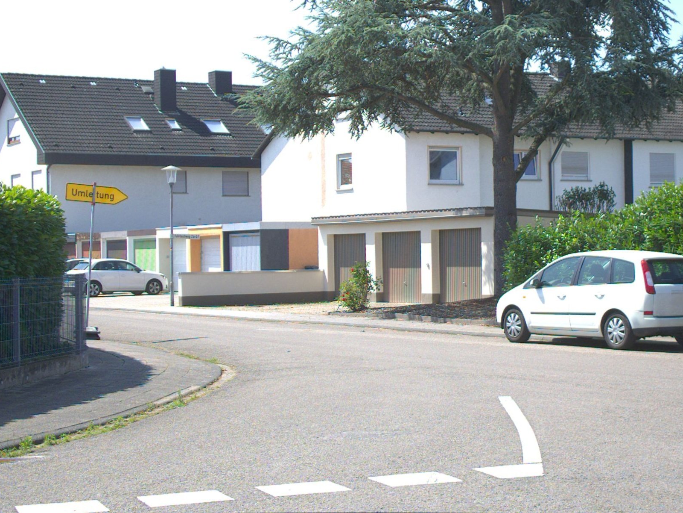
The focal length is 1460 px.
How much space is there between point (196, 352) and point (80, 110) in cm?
4891

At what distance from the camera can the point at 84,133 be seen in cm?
7011

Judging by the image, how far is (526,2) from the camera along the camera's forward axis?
3560cm

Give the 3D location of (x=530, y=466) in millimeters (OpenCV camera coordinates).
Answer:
(1295, 1424, 10003)

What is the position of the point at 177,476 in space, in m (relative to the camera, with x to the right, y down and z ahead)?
(-1.14, 1.52, 10.18)

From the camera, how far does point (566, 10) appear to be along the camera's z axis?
1311 inches

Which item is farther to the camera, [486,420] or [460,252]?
[460,252]

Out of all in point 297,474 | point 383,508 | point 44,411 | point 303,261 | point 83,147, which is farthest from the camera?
point 83,147

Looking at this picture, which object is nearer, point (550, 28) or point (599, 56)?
point (550, 28)

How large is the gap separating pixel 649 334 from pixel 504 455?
12.9 m

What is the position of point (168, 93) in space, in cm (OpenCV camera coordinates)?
(-884, -824, 7486)

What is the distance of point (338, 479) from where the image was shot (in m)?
9.70

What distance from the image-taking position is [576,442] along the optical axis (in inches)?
444

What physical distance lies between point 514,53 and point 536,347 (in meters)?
11.7

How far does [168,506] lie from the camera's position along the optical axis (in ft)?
29.0

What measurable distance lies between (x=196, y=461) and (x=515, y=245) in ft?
82.0

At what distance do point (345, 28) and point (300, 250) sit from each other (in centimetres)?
2037

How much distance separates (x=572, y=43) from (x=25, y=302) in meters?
18.4

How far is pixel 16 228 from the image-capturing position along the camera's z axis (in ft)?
57.5

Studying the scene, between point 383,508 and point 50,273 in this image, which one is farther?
point 50,273

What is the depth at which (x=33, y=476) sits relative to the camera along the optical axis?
10574 mm

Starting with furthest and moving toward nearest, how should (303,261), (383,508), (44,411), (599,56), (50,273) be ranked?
1. (303,261)
2. (599,56)
3. (50,273)
4. (44,411)
5. (383,508)

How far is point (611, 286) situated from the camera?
77.7ft
